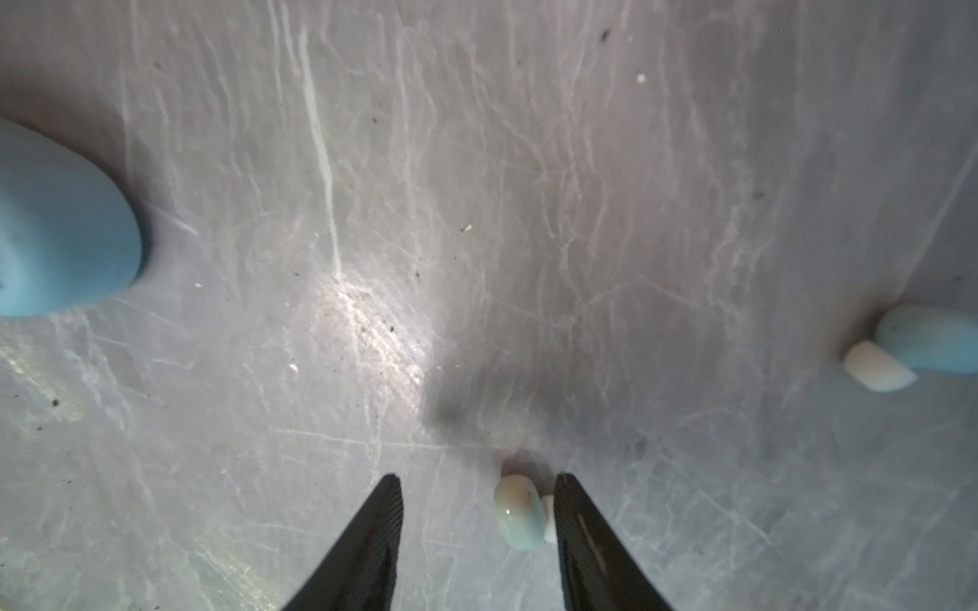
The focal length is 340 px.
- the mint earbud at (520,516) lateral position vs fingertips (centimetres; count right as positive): +1.4
